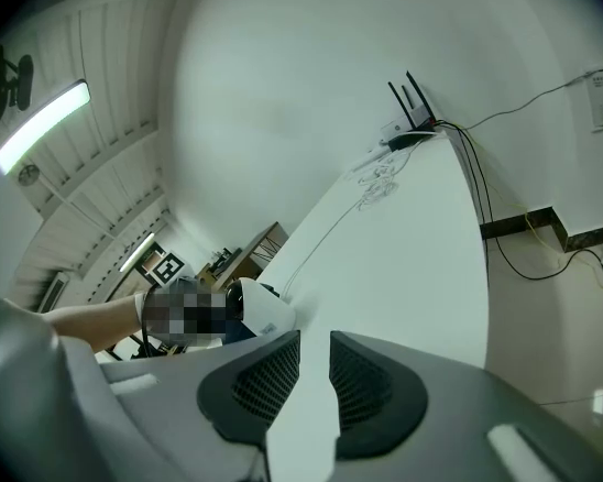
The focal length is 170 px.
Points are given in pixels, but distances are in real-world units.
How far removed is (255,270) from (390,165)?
2.92 meters

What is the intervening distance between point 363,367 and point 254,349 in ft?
0.18

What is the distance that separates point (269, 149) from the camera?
3.726 ft

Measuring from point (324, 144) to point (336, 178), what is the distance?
0.758 ft

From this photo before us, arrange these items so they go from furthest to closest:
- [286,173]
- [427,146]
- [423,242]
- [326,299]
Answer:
[286,173] > [427,146] > [326,299] > [423,242]

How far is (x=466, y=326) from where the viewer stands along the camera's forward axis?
0.09 metres

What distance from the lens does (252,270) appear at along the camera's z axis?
9.913ft

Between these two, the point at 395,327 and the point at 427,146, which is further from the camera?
the point at 427,146

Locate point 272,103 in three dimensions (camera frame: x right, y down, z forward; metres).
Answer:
(-0.193, -0.836, 0.865)

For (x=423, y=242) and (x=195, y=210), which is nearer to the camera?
(x=423, y=242)

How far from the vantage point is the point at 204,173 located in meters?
1.75

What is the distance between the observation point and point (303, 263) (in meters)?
0.40

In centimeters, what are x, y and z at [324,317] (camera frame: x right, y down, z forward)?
(3.1, 10.8, 21.8)

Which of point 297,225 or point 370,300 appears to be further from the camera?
point 297,225

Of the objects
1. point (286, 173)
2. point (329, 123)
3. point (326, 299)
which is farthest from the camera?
point (286, 173)

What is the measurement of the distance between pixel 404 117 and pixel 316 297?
648mm

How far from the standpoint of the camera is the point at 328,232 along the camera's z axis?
435 mm

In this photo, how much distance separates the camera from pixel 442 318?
105 millimetres

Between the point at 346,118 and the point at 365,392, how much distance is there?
1.01 m

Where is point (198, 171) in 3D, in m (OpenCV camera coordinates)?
(-1.226, -0.832, 1.771)

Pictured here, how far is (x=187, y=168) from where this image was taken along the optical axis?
73.00 inches

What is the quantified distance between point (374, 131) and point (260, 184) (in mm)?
1029

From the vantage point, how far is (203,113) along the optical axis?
1.14 meters
